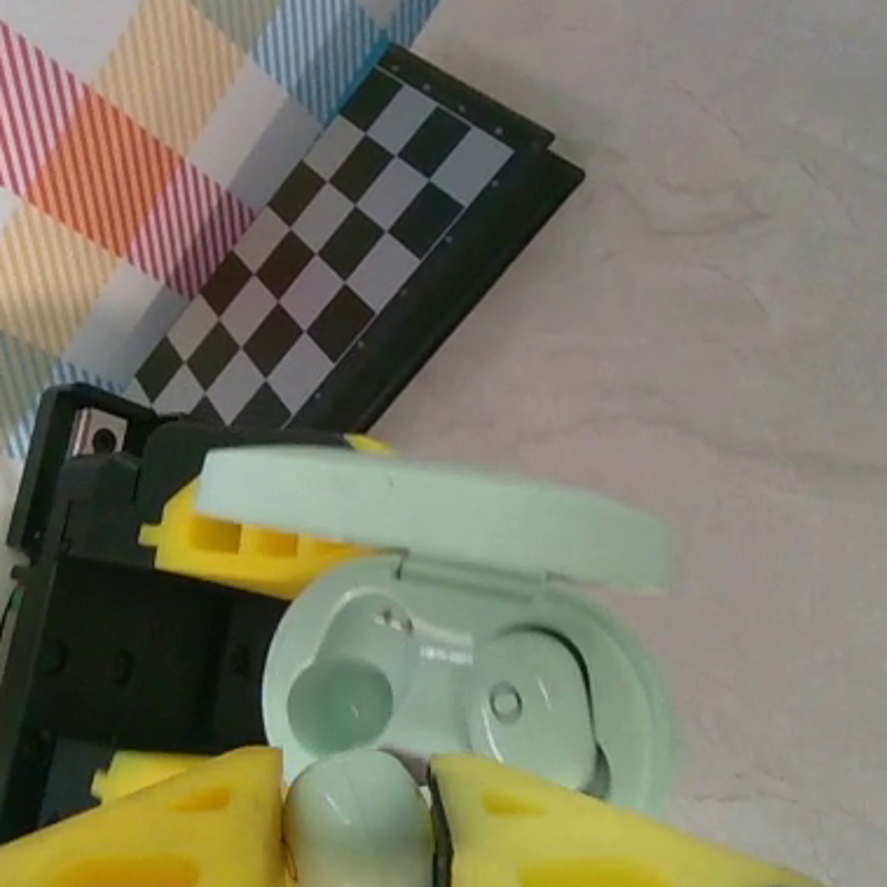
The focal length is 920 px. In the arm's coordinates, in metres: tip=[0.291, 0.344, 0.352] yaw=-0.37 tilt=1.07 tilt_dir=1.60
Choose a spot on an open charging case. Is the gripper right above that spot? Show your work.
Open charging case: pixel (478, 696)
Going straight down, the gripper lands at: (359, 799)
Gap right in the picture ≈ 0.002 m
Gap up in the picture ≈ 0.015 m
Picture right, in the arm's axes = (cos(yaw), sin(yaw)) = (cos(-0.37), sin(-0.37)) = (0.932, -0.362)
Picture up, in the arm's axes = (-sin(yaw), cos(yaw)) = (0.362, 0.932)
Move = gap right * picture right + gap up * picture up = 0.002 * (0.932, -0.362) + 0.015 * (0.362, 0.932) = (0.007, 0.013) m
Target = tip + move = (0.291, 0.344) + (0.007, 0.013) = (0.298, 0.357) m
Distance to move = sqrt(0.007^2 + 0.013^2) = 0.015 m
Lined up (within 0.02 m)? 0.015 < 0.02, so yes
